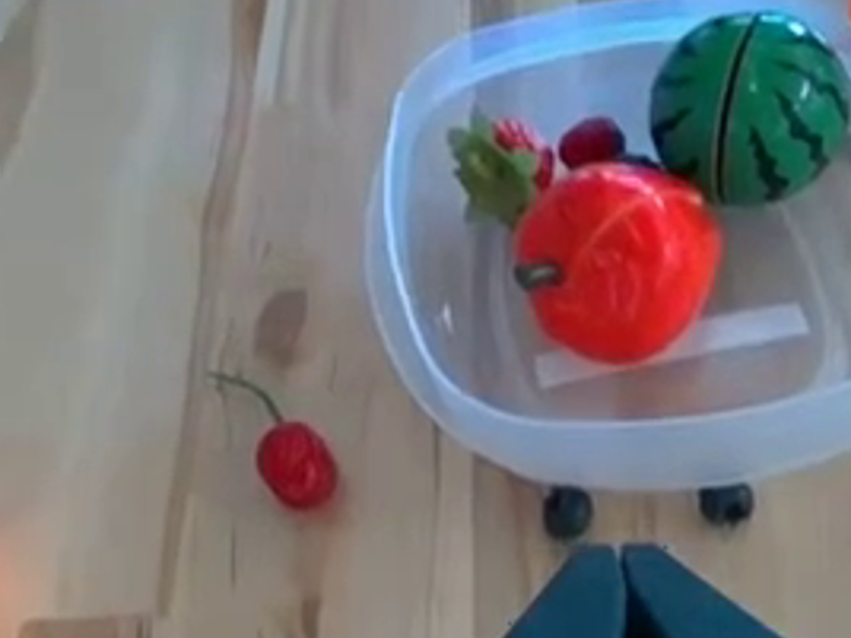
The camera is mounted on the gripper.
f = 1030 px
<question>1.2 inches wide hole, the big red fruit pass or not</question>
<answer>nope</answer>
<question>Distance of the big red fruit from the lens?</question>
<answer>approximately 12 inches</answer>
